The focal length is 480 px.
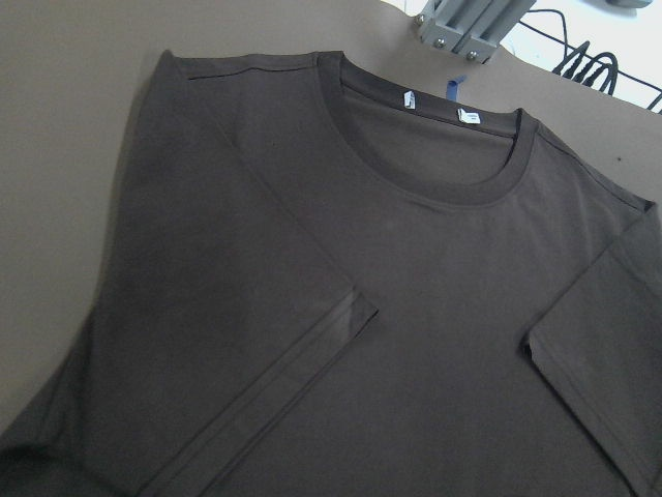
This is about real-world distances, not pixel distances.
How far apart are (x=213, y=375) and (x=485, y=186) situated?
0.25 m

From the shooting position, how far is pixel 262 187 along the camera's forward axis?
316 mm

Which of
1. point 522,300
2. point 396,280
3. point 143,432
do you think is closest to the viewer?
point 143,432

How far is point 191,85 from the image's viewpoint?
324 mm

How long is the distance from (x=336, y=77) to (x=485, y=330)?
0.712 ft

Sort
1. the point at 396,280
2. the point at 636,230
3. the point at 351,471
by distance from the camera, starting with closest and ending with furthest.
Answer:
1. the point at 351,471
2. the point at 396,280
3. the point at 636,230

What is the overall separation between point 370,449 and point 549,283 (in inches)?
7.65

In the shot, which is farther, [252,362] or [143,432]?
[252,362]

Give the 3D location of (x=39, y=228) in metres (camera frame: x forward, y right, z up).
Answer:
(0.262, -0.159, 0.013)

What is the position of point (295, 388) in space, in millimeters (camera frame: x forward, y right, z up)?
(277, -21, -79)

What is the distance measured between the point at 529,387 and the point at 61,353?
29.1 cm

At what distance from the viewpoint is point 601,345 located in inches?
14.36

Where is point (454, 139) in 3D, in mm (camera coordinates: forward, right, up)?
(391, 100, 91)

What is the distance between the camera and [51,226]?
0.27 m

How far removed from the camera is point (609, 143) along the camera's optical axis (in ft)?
1.51

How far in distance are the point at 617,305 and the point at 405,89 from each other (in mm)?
242

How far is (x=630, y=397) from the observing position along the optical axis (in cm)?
35.6

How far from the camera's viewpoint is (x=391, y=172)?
14.05 inches

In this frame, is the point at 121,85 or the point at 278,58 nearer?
the point at 121,85

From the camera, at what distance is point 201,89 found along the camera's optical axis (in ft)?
1.07

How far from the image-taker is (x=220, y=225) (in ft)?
0.98

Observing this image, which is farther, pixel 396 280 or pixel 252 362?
pixel 396 280

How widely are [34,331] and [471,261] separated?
0.28 metres
